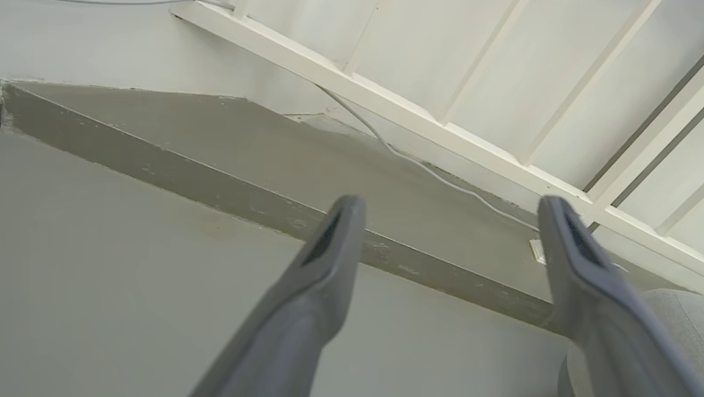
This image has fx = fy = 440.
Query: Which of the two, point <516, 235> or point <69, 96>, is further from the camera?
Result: point <516, 235>
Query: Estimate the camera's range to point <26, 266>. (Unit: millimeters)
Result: 575
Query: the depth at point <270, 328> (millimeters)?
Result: 77
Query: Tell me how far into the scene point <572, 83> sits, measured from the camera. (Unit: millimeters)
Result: 937
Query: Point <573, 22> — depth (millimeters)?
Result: 862
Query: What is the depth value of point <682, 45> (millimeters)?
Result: 837
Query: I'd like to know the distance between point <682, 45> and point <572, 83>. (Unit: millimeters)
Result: 250
